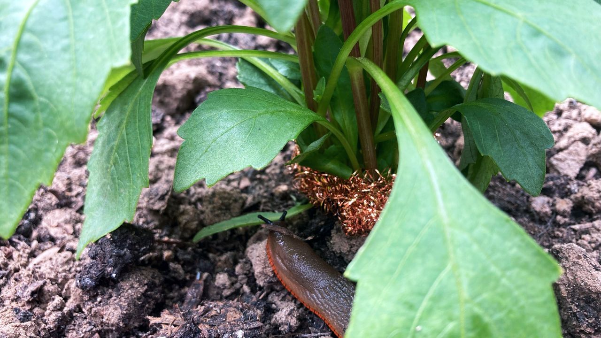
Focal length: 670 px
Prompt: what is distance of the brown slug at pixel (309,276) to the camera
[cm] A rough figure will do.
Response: 42 centimeters

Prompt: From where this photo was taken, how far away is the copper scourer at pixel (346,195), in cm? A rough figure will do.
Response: 40 centimeters

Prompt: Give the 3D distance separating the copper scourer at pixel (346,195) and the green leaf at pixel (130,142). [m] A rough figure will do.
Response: 0.13 meters

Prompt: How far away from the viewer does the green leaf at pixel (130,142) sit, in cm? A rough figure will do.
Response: 36 centimeters

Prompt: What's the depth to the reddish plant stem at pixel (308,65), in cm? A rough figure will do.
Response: 39 centimeters

